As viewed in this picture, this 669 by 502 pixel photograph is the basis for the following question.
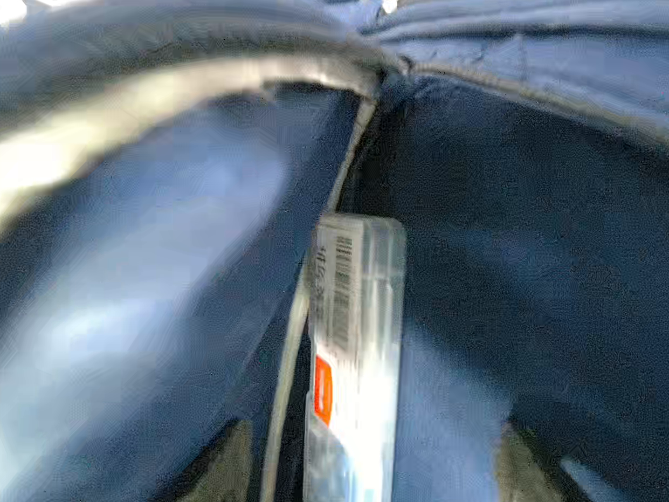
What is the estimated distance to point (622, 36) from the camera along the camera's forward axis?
5.9 centimetres

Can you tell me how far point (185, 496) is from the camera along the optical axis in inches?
2.90

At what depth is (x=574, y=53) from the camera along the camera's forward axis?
64mm

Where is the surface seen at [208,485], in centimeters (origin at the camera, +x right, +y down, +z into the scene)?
(-2.4, 4.2, 7.8)

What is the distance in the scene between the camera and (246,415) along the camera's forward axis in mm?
105

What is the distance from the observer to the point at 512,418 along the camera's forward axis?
3.71 inches

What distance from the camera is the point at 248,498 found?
0.12m

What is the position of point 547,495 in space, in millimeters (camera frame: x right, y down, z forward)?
(40, 43, 67)

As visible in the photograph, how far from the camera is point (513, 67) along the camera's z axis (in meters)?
0.07

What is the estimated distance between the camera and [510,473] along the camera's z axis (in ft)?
0.28
